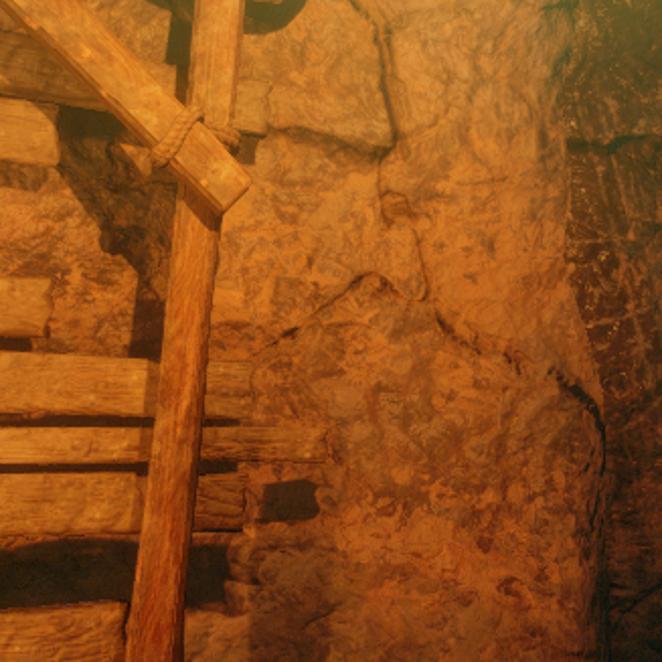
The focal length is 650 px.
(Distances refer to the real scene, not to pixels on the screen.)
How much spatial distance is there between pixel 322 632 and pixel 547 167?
2.85 metres

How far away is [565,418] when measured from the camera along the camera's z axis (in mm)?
3594

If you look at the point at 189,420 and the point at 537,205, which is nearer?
the point at 189,420

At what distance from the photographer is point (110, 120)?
10.2 ft

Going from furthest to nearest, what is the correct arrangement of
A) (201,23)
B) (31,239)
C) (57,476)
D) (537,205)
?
(537,205), (31,239), (57,476), (201,23)

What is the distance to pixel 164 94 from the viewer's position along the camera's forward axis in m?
2.45

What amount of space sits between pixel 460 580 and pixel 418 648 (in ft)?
1.33

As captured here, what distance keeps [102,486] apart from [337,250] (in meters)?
1.57

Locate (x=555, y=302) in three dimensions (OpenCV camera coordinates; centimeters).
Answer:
(131, -17, 364)

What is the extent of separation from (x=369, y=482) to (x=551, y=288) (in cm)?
151

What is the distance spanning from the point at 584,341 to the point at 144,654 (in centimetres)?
268

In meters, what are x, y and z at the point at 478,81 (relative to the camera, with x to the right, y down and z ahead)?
(0.81, -1.36, 3.40)

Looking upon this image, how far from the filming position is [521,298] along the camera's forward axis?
3.63 metres

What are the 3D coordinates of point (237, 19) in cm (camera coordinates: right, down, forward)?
(-37, -128, 265)

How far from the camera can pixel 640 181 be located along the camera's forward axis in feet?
12.0

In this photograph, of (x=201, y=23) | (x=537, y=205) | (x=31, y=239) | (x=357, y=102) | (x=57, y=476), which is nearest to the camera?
(x=201, y=23)

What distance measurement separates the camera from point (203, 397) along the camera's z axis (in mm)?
2748

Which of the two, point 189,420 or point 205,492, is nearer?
point 189,420

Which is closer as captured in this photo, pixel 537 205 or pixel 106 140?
pixel 106 140

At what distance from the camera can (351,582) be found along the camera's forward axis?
3545mm

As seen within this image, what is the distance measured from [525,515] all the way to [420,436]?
0.73 m

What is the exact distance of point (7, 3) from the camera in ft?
7.69

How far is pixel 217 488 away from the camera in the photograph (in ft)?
9.68
